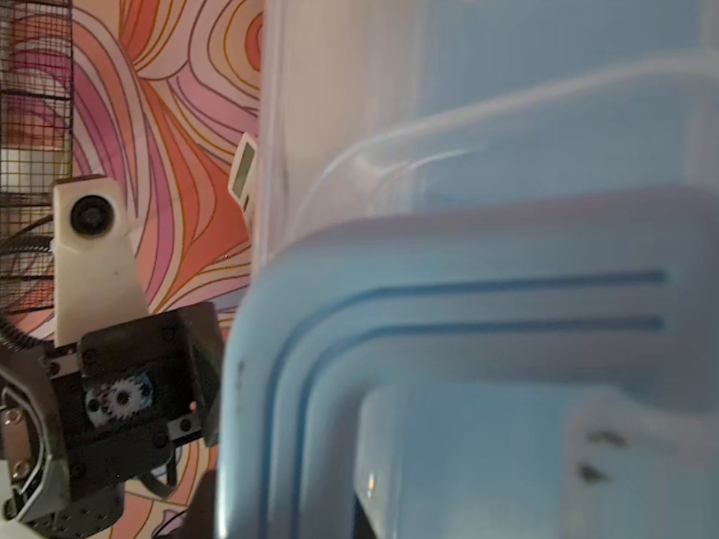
The distance between the lens and pixel x=83, y=397 is 0.235 m.
Pixel x=160, y=181 appears at a camera distance of 0.721 m.
Seen from the camera, pixel x=166, y=163 lies further off than pixel x=327, y=513 by about 0.653 m.
